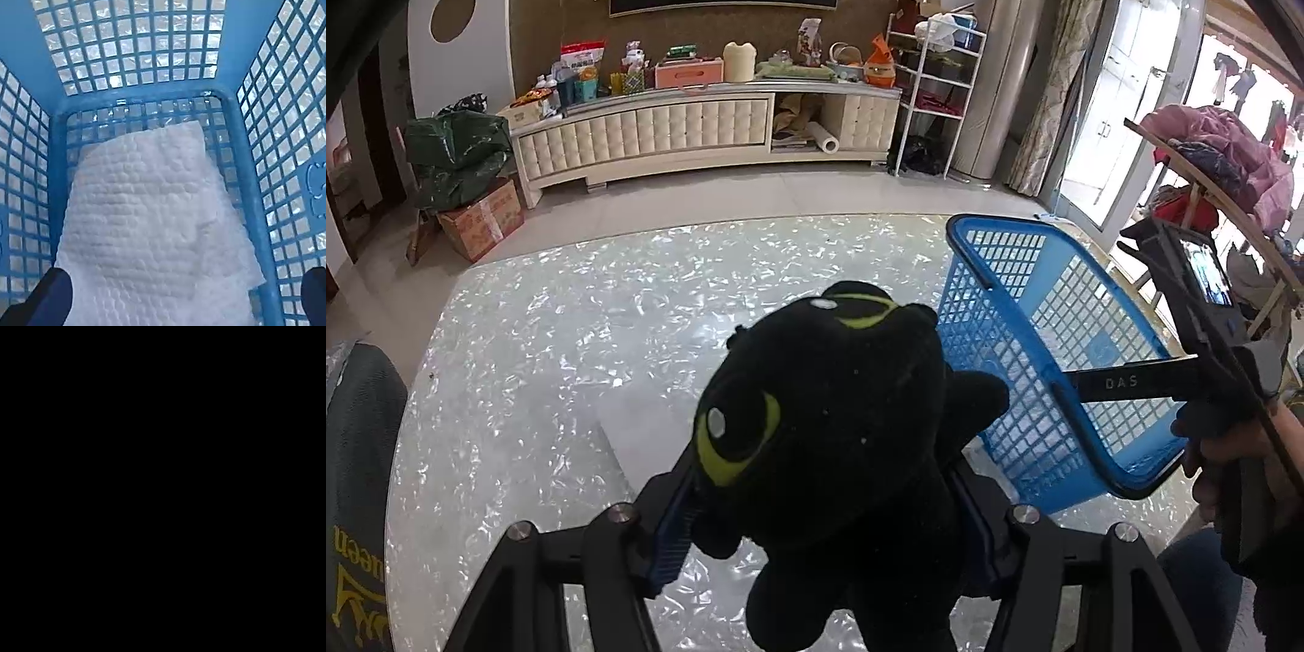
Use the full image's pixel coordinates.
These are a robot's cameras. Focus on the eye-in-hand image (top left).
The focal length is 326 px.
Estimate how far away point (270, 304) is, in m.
0.18
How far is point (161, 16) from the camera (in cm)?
17.4
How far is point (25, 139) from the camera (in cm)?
17.7
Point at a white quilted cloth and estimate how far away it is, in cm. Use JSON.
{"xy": [159, 240], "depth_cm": 14.3}
